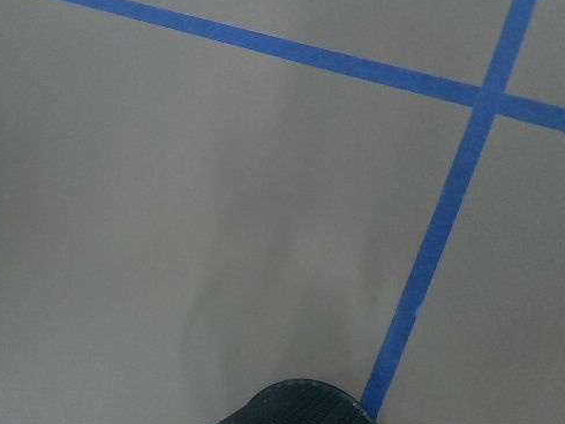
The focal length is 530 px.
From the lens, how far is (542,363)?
234 mm

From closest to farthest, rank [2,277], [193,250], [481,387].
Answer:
1. [481,387]
2. [193,250]
3. [2,277]

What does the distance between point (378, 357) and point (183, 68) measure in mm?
190

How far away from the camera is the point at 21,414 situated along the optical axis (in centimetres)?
32.5

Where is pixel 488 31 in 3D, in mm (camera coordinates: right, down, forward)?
(96, -84, 251)

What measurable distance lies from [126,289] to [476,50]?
0.736 feet

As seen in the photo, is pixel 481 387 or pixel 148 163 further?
pixel 148 163

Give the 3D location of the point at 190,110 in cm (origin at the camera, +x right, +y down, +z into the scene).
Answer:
(-5.2, -5.8, 30.0)

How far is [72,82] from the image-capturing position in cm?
33.0

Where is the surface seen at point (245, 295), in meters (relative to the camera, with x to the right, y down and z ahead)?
(-0.020, 0.044, 0.281)

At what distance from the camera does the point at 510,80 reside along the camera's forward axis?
9.72 inches

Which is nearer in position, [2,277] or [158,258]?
[158,258]

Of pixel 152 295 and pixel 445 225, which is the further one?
pixel 152 295

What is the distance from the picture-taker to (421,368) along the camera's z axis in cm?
25.0

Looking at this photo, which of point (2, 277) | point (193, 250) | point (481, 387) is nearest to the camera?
point (481, 387)

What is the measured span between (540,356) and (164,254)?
0.194 metres

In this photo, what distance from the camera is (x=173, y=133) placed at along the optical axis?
0.303 meters

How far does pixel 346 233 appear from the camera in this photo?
10.48 inches

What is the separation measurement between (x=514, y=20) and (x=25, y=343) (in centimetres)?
32.7

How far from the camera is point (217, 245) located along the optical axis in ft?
0.946

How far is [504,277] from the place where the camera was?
0.242 metres

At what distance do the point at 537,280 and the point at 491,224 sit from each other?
1.21 inches

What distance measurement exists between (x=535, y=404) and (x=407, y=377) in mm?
54
